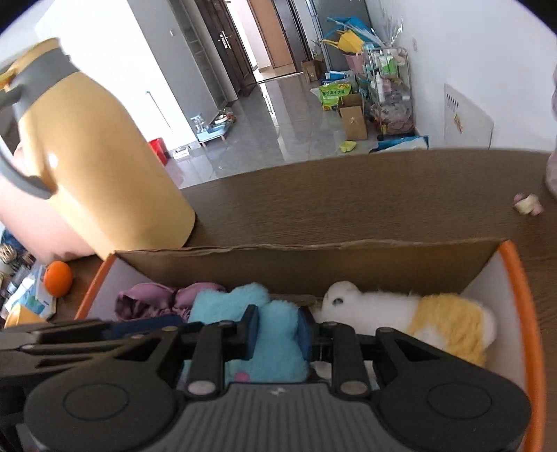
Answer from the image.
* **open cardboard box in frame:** Yes.
